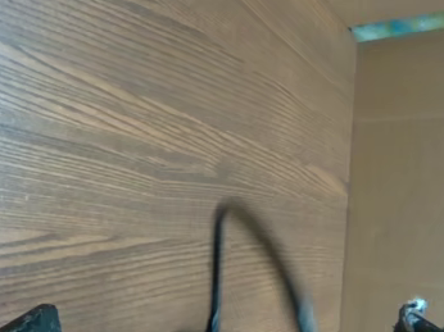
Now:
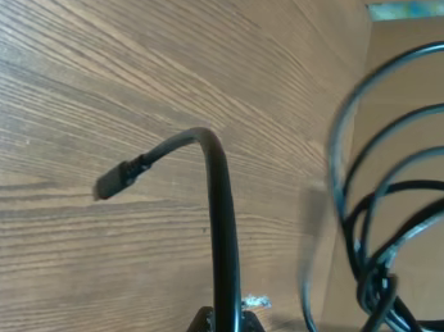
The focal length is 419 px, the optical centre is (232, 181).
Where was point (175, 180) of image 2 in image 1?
[174, 219]
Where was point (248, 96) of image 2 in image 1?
[240, 129]
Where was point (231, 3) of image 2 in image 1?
[215, 43]
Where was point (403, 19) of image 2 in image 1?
[387, 38]
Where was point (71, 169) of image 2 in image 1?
[70, 220]
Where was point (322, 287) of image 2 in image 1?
[336, 310]
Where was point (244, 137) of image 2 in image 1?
[240, 169]
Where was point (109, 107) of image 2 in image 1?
[103, 155]
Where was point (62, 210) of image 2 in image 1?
[64, 261]
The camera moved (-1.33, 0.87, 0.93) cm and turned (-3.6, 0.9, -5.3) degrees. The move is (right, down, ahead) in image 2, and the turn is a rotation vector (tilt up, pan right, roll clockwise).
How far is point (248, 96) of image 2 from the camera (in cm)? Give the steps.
In image 1: (240, 129)
Lens distortion: small
With the camera's turn undone = (240, 129) rotated by (3.6, -0.9, 5.3) degrees = (240, 103)
Disparity in x = 240 − 248 = -8 px, too small to triangulate
Depth by eye ≈ 63.6 cm
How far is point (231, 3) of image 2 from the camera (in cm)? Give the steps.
In image 1: (215, 43)
Lens distortion: small
With the camera's turn undone = (215, 43) rotated by (3.6, -0.9, 5.3) degrees = (222, 12)
Disparity in x = 222 − 231 = -9 px, too small to triangulate
Depth by eye ≈ 57.4 cm
